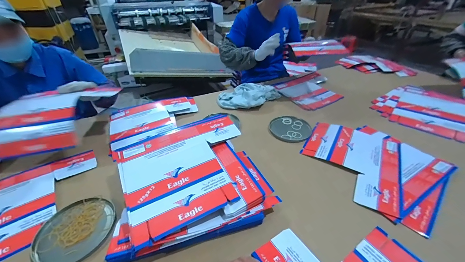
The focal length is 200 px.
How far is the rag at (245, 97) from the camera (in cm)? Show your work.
Edge pixels: (216, 101), (280, 94)
Real size: about 32.4 cm
Size in the image = sqrt((280 - 216)^2 + (101 - 94)^2) = 64 px
Distance = focal length * real size / size in the image = 200 * 32.4 / 64 = 101.2 cm
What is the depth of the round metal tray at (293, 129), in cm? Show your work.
Edge pixels: (268, 126), (312, 131)
Real size: about 18.6 cm
Size in the image = sqrt((312 - 268)^2 + (131 - 126)^2) = 44 px
Distance = focal length * real size / size in the image = 200 * 18.6 / 44 = 84.5 cm
